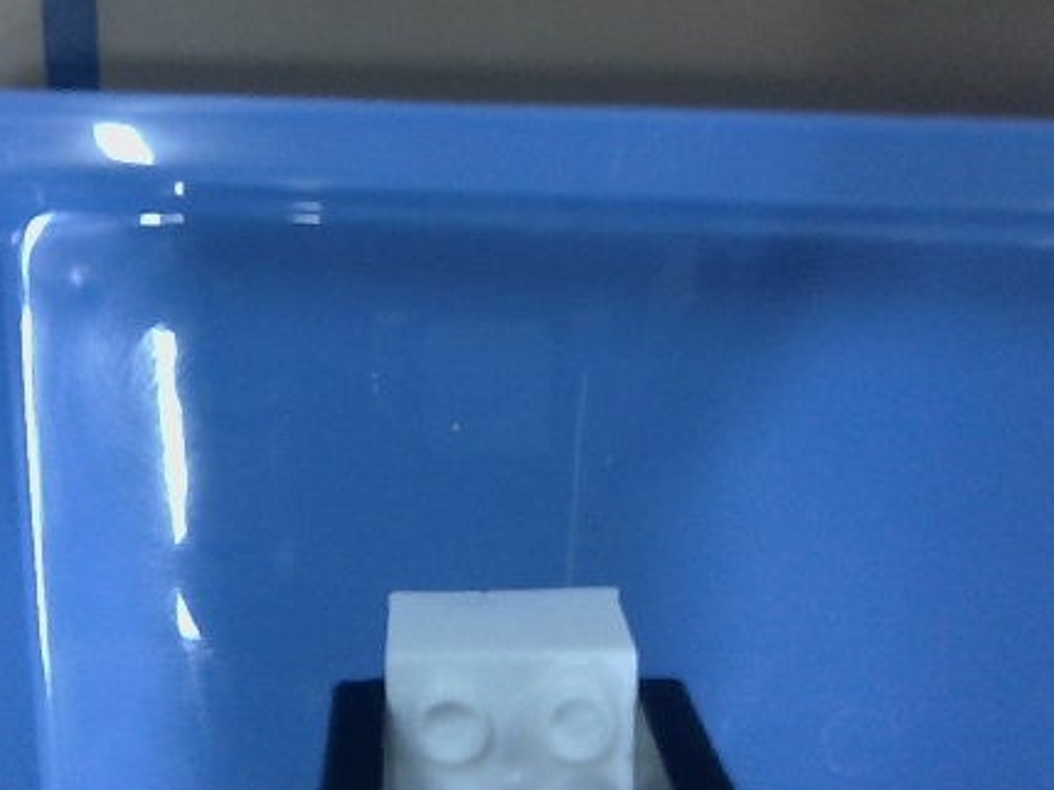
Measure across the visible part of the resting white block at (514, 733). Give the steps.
True size ≈ 3.0 cm
Edge pixels: (387, 733), (631, 733)
Size in pixels = 631 − 387 = 244 px
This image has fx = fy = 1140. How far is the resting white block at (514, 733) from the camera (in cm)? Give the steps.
Distance from the camera = focal length × true size / size in pixels = 1140 × 3.0 / 244 = 14.0 cm
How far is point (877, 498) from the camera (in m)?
0.22
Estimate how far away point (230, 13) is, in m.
0.20
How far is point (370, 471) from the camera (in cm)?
22.6
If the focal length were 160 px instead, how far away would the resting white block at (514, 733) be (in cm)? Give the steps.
Distance from the camera = focal length × true size / size in pixels = 160 × 3.0 / 244 = 2.0 cm
